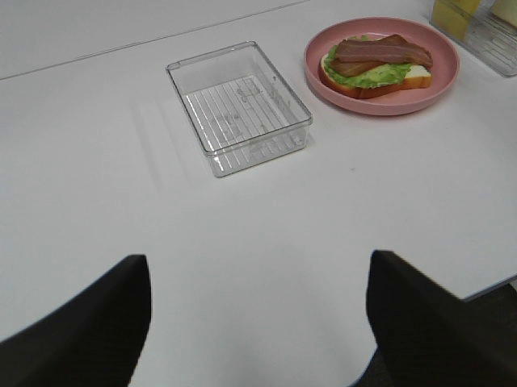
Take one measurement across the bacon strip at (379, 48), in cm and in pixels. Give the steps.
Physical size ≈ 12.5 cm
Edge pixels: (338, 46), (428, 52)
Apparent size = √((428 − 338)² + (52 − 46)²) = 90 px
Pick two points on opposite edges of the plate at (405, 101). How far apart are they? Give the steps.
Physical size ≈ 20.4 cm
Edge pixels: (304, 66), (459, 66)
Apparent size = 459 − 304 = 155 px
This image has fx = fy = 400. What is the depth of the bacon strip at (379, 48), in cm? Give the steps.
Distance = focal length × physical size / apparent size = 400 × 12.5 / 90 = 55.6 cm
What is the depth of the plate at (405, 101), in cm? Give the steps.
Distance = focal length × physical size / apparent size = 400 × 20.4 / 155 = 52.6 cm
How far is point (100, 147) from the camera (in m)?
0.518
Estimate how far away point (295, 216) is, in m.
0.431
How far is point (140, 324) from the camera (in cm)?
11.0
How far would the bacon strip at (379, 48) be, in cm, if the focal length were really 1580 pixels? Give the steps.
Distance = focal length × physical size / apparent size = 1580 × 12.5 / 90 = 219.4 cm
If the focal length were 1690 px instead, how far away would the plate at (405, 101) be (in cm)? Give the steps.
Distance = focal length × physical size / apparent size = 1690 × 20.4 / 155 = 222.4 cm
